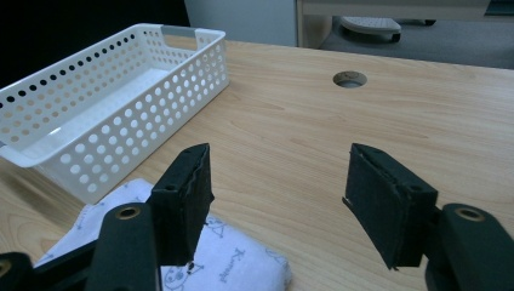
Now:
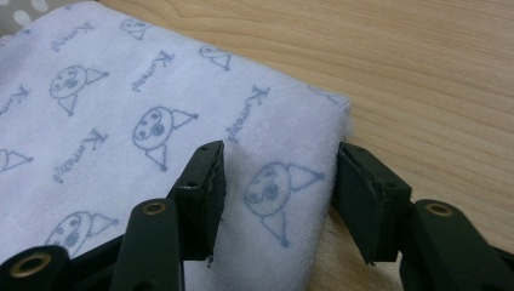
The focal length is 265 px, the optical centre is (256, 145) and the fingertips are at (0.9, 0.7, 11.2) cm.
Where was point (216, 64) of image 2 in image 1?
[215, 233]
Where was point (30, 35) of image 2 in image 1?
[104, 207]
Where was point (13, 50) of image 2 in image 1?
[93, 217]
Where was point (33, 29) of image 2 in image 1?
[106, 202]
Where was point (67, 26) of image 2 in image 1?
[125, 199]
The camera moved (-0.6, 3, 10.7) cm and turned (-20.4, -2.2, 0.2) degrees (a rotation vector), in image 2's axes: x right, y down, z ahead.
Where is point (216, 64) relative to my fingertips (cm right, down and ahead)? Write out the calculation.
Same point in image 1: (215, 233)
Lens distortion: small
Without the rotation = (215, 233) rotated by (20.4, 2.2, -0.2) degrees = (227, 136)
Shift in y = 136 - 64 = 72 px
Pixels from centre = 136 - 145 = -9 px
Depth = (focal length × move down - pixels from centre × move ahead) / shift = (265 × 3 - (-9) × 10.7) / 72 = (795 - (-96.3)) / 72 = 891.3 / 72 = 12.4 cm
Right of the camera = (x - centre x) × depth / focal length = (216 - 256) × 12.4 / 265 = -1.9 cm
Down from the camera = (y - centre y) × depth / focal length = (64 - 145) × 12.4 / 265 = -3.8 cm
Offset = (right, down, depth) - fingertips = (-1.9, -3.8, 12.4) - (0.9, 0.7, 11.2) = (-2.8, -4.5, 1.2) cm
If I closed now, would that point be between the fingertips? no
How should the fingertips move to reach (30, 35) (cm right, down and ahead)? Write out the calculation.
Same point in image 1: (104, 207)
Lens distortion: small
Without the rotation = (104, 207) rotated by (20.4, 2.2, -0.2) degrees = (120, 112)
Shift in x = 120 - 30 = 90 px
Pixels from centre = 120 - 256 = -136 px
Depth = (focal length × move right - pixels from centre × move ahead) / shift = (265 × (-0.6) - (-136) × 10.7) / 90 = (-159 - (-1455.2)) / 90 = 1296.2 / 90 = 14.4 cm
Right of the camera = (x - centre x) × depth / focal length = (30 - 256) × 14.4 / 265 = -12.3 cm
Down from the camera = (y - centre y) × depth / focal length = (35 - 145) × 14.4 / 265 = -6.0 cm
Offset = (right, down, depth) - fingertips = (-12.3, -6.0, 14.4) - (0.9, 0.7, 11.2) = (-13.2, -6.7, 3.2) cm
If I closed now, would that point be between the fingertips? no
